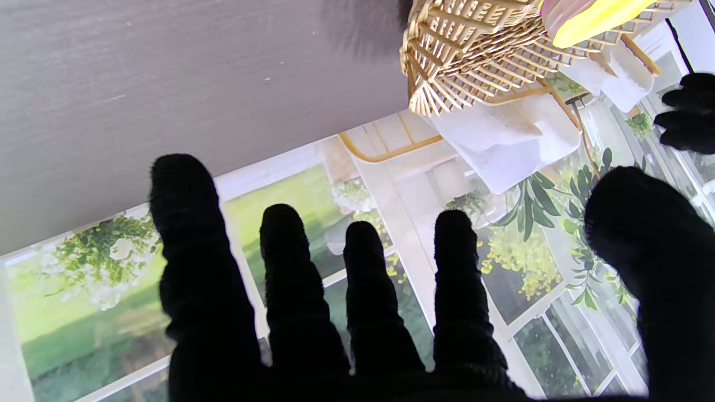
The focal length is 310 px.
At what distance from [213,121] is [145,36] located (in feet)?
0.427

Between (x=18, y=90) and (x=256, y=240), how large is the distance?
13.01 inches

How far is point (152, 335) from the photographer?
16.17 inches

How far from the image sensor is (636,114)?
0.893 metres

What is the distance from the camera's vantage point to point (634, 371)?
661 millimetres

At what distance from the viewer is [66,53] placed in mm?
152

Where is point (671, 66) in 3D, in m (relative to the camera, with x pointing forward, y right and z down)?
(1.046, 1.078, -0.462)

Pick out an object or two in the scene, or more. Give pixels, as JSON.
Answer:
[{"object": "yellow dish", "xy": [592, 19]}, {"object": "basket", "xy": [463, 51]}]

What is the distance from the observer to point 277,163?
496mm

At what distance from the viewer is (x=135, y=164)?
31.0 cm

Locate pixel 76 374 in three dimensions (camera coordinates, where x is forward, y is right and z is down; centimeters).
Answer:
(38.4, -36.9, 22.6)

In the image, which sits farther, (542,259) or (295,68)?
(542,259)

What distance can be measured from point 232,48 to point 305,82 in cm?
9.7

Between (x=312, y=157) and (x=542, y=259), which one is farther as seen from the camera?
(x=542, y=259)

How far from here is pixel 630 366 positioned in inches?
26.08

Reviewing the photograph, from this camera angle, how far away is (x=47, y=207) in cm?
31.6

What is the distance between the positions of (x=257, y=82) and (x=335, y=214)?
0.271m

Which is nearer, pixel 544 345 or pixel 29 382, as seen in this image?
pixel 29 382
